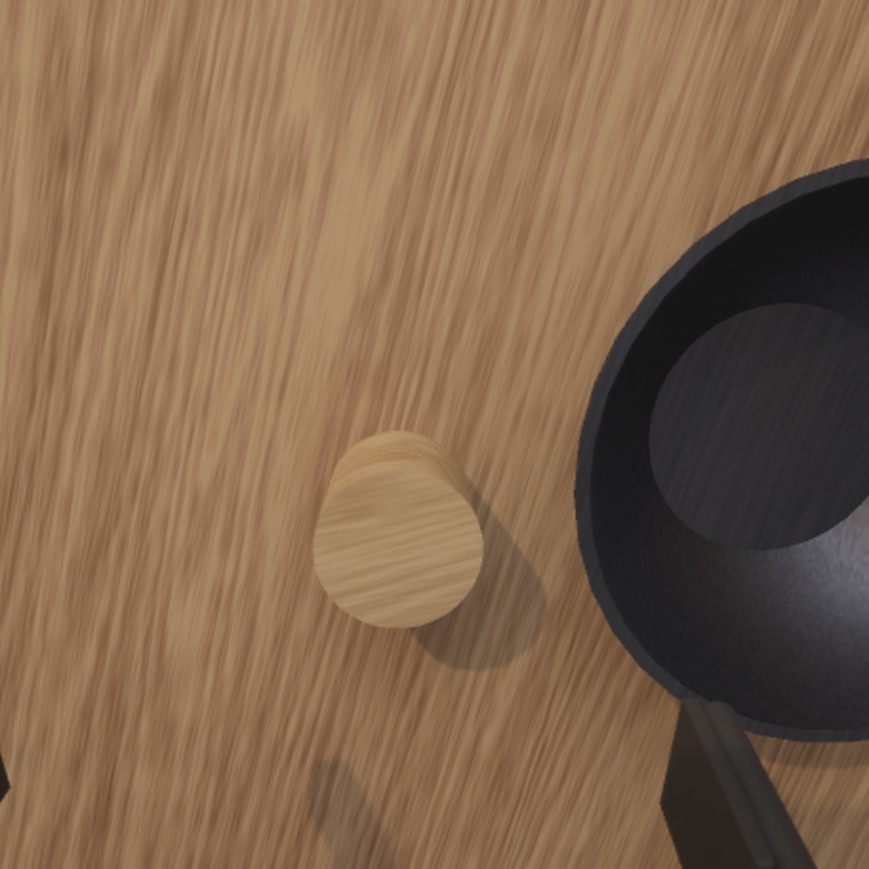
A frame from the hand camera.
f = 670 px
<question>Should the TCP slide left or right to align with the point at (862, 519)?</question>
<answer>right</answer>
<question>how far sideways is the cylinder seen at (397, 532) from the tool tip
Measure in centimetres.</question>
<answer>0.8 right</answer>
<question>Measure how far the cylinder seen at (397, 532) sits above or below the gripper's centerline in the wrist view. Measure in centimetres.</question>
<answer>0.9 up</answer>
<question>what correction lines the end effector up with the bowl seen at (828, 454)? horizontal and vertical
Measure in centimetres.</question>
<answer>11.4 right, then 1.0 up</answer>
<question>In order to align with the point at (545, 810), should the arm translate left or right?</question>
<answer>right</answer>
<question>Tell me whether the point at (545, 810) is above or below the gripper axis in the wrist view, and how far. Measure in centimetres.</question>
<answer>9.5 down</answer>
